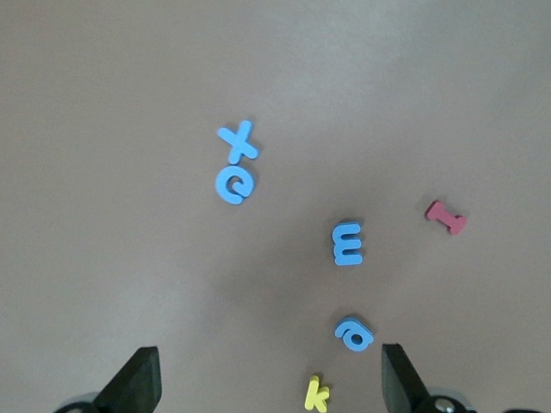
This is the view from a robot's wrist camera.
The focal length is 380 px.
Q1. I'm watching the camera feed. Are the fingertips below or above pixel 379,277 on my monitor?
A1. below

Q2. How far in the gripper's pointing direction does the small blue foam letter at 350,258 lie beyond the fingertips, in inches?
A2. 6.5 inches

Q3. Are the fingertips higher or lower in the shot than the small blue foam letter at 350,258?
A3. lower

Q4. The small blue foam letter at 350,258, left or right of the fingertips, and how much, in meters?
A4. right by 0.060 meters

